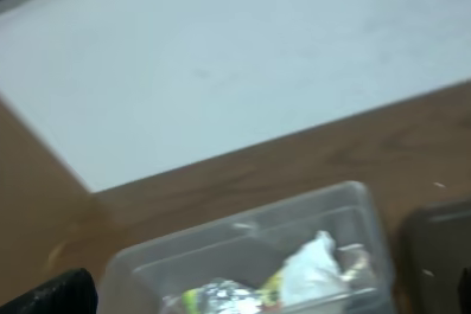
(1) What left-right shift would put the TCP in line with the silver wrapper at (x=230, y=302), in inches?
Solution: 2 to the left
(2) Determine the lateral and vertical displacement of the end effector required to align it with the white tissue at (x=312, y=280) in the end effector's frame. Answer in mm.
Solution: 36 to the right, 237 down
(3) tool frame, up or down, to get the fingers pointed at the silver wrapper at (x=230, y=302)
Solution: down
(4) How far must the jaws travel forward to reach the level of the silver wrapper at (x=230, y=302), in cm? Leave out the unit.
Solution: 25
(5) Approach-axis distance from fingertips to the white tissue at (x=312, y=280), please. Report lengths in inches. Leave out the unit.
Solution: 10
